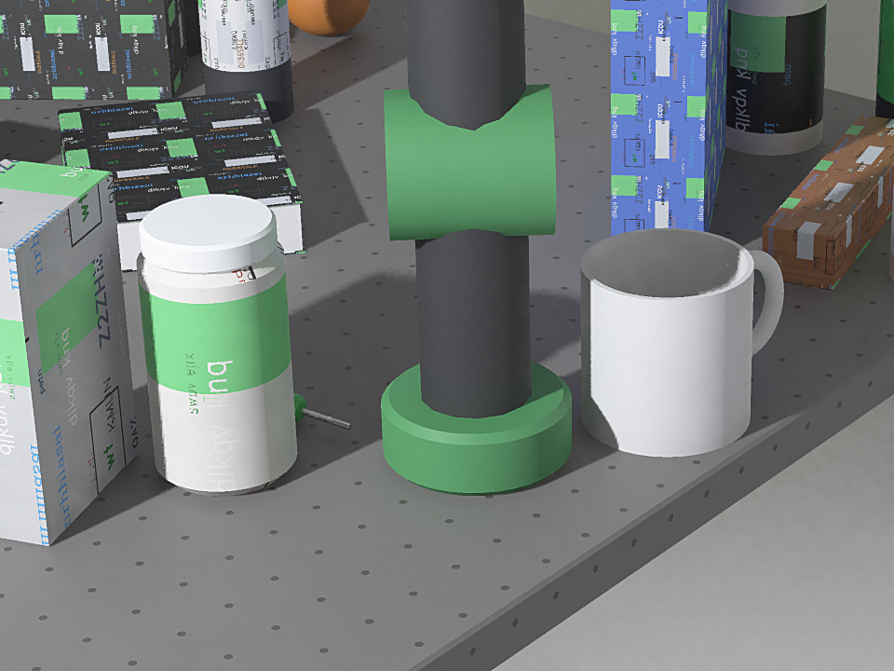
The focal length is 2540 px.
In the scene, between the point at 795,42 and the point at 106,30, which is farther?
the point at 106,30

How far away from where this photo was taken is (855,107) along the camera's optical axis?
5.633ft

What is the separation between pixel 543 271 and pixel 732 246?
208 mm

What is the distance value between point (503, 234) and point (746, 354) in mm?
155

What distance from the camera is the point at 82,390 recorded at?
124.1 cm

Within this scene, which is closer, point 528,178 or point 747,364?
point 528,178

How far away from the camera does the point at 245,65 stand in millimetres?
1699

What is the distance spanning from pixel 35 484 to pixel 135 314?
261mm

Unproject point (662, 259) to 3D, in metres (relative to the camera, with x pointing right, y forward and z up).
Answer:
(0.113, 1.335, 0.040)

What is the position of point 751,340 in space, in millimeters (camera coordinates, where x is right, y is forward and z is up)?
(157, 1303, -3)

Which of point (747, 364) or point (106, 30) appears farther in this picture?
point (106, 30)

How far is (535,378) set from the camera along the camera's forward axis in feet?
4.252

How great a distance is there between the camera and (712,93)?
59.57 inches

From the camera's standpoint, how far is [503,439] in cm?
124.5

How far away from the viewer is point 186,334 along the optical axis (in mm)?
1224

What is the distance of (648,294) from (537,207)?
159mm

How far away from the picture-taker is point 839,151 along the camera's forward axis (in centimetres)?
155.8

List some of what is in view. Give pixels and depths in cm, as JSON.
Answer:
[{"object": "box", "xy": [60, 348], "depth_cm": 121.3}]
